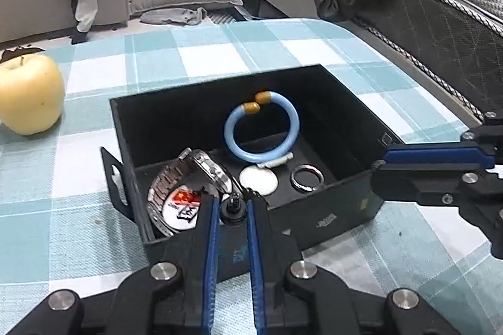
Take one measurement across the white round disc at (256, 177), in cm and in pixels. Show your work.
Physical size ≈ 3.1 cm
Opposite edges: (241, 170), (276, 187)
Apparent size = sqrt((276 - 241)^2 + (187 - 170)^2) = 39 px
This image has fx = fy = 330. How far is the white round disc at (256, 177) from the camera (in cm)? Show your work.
Depth = focal length * physical size / apparent size = 330 * 3.1 / 39 = 26.2 cm
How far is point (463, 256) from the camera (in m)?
0.207
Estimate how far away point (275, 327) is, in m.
0.066
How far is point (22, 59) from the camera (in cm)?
25.7
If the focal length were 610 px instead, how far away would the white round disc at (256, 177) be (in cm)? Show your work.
Depth = focal length * physical size / apparent size = 610 * 3.1 / 39 = 48.5 cm
